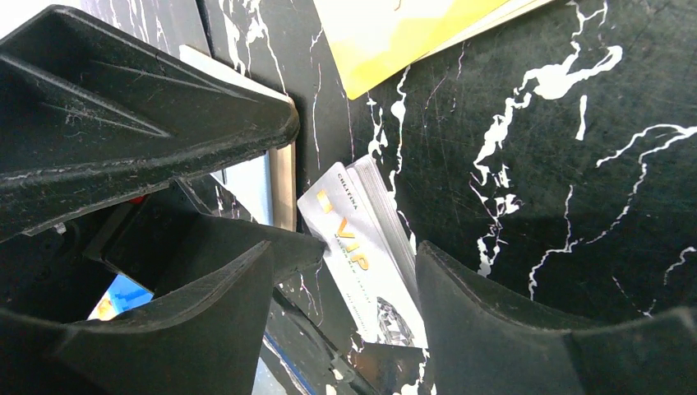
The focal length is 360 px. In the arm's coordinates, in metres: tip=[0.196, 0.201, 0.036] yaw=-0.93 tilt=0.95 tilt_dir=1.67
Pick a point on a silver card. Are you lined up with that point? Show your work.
Silver card: pixel (362, 248)
Where the gripper would land if lowered straight down: (370, 234)
Gap right in the picture: about -0.006 m
Gap up in the picture: about -0.011 m
Picture right, in the arm's axes = (cos(yaw), sin(yaw)) = (cos(-0.93), sin(-0.93)) = (0.598, -0.802)
Picture up, in the arm's axes = (-sin(yaw), cos(yaw)) = (0.802, 0.598)
Move = gap right * picture right + gap up * picture up = -0.006 * (0.598, -0.802) + (-0.011) * (0.802, 0.598) = (-0.012, -0.002) m
New position = tip + move = (0.196, 0.201) + (-0.012, -0.002) = (0.184, 0.199) m
Length of the move = sqrt((-0.012)^2 + (-0.002)^2) = 0.012 m
Lined up (within 0.02 m)? 0.012 < 0.02, so yes
